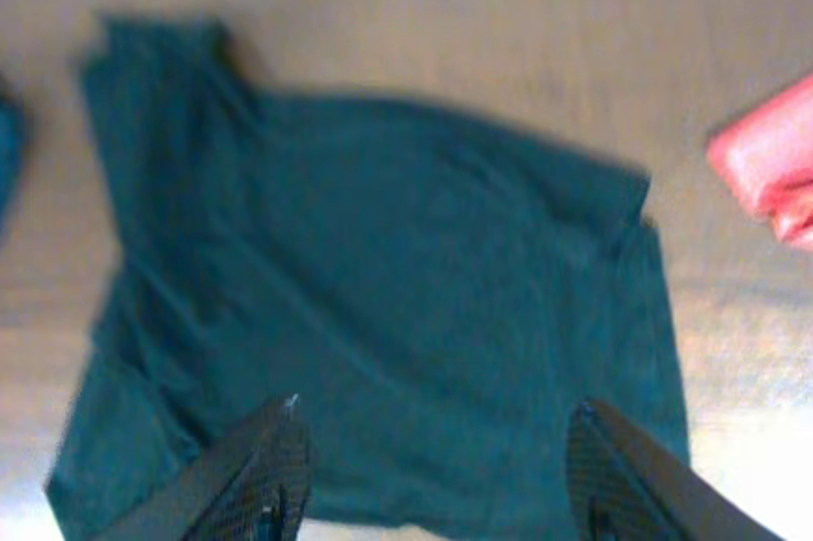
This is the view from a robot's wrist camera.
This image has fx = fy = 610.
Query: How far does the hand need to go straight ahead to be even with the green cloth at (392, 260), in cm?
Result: Looks like 31.5 centimeters.
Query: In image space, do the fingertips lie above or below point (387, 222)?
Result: The fingertips appear below point (387, 222) in the frame.
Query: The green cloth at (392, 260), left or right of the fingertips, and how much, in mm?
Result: 33 millimeters to the left, more or less.
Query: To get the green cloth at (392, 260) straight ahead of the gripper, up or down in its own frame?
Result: Shift down.
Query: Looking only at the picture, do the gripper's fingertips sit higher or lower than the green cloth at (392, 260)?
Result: In the picture, the gripper's fingertips appear lower than the green cloth at (392, 260).
